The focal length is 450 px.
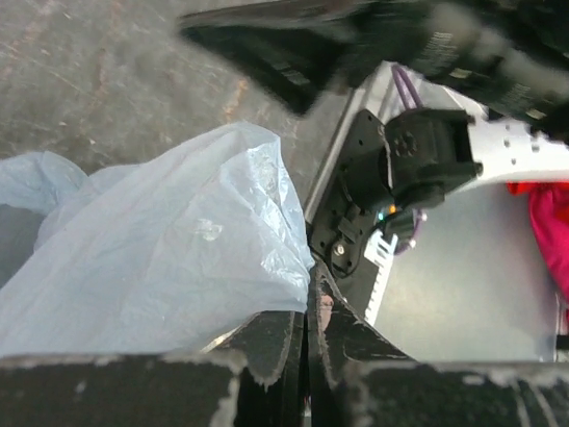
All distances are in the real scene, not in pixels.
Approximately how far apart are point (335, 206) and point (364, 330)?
0.391 m

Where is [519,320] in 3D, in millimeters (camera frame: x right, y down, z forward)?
(350, 159, 645)

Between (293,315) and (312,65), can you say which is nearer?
(293,315)

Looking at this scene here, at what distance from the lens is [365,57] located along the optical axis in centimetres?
20.7

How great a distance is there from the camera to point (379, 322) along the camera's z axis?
48.8cm

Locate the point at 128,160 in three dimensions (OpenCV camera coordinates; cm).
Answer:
(-12.6, -4.3, 37.3)

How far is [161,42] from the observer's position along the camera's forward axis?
0.412 meters

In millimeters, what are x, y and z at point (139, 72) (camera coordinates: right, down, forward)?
(-124, -122, 395)

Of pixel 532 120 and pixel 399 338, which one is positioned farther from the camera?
pixel 399 338

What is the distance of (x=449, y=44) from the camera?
0.715ft

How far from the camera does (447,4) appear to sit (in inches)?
8.15

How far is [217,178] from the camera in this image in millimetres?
140

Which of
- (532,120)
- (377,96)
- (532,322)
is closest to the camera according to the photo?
(532,120)

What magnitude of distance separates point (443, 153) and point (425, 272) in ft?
0.687

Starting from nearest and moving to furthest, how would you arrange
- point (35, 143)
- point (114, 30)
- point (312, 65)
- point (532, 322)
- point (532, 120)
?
point (312, 65)
point (532, 120)
point (35, 143)
point (114, 30)
point (532, 322)

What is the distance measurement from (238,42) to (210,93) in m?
0.214

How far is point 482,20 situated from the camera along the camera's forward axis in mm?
214

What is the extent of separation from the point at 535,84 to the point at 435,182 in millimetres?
162

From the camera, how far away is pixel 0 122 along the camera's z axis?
328 millimetres

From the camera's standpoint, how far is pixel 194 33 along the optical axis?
0.745ft

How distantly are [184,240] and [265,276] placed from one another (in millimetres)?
28

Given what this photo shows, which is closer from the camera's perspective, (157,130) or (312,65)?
(312,65)

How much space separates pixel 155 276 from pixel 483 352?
567mm
